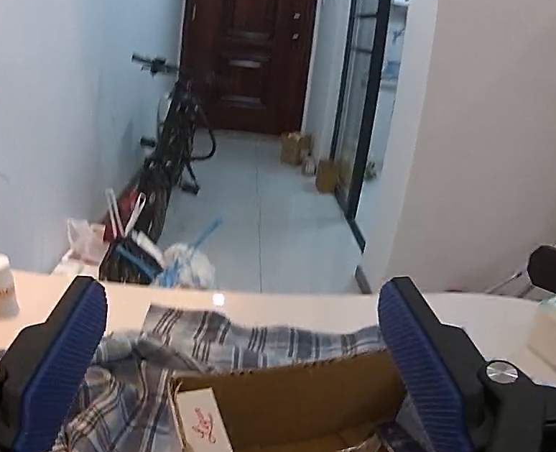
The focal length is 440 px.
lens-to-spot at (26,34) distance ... 1.0 meters
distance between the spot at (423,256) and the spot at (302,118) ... 2.7 meters
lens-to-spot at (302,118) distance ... 4.1 meters
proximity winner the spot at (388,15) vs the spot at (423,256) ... the spot at (423,256)
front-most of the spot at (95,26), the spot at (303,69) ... the spot at (95,26)
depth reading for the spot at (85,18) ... 1.4 meters
